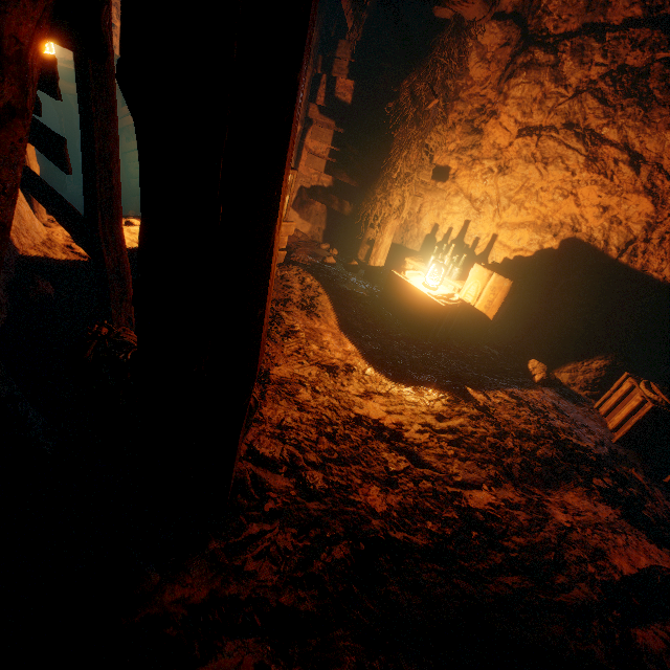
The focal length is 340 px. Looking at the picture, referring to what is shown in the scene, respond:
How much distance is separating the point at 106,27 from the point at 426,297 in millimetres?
3928

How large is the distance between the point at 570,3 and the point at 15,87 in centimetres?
505

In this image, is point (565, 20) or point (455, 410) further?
point (565, 20)

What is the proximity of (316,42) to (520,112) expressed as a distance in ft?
12.1

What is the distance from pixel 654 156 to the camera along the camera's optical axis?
12.4ft

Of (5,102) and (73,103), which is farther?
(73,103)

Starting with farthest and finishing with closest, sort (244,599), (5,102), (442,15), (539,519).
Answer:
(442,15) > (539,519) > (244,599) > (5,102)

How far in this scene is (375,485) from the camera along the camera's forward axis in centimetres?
258

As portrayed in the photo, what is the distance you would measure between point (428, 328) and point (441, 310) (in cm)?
33

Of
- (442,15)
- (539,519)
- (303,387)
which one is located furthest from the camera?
(442,15)

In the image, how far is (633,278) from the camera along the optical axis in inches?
165

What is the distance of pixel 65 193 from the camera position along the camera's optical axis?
13.2 meters

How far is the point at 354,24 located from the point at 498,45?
1.94 m

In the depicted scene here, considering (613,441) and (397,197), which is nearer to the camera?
(613,441)

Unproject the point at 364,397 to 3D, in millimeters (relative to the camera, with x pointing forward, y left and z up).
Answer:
(3457, -308, -643)

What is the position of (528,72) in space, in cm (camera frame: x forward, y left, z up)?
(404, -233, 316)

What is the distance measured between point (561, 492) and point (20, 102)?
4.31 meters

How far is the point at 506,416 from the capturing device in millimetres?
3549

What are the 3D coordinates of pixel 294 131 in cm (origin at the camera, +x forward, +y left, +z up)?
(114, 14, 69)

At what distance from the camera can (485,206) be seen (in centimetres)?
524

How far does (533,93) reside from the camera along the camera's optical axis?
13.8 ft

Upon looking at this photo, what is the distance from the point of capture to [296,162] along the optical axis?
22.2ft

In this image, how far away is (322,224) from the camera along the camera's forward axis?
703 cm
